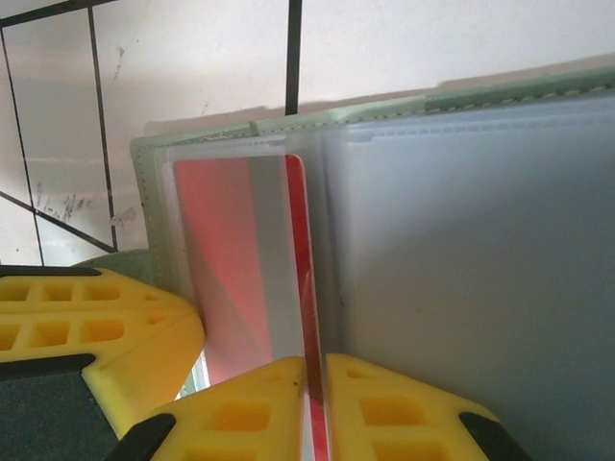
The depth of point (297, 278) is 4 in.
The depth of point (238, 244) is 4 in.
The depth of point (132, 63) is 5 in.
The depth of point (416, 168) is 3 in.
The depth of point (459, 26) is 3 in.
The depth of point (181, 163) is 5 in.
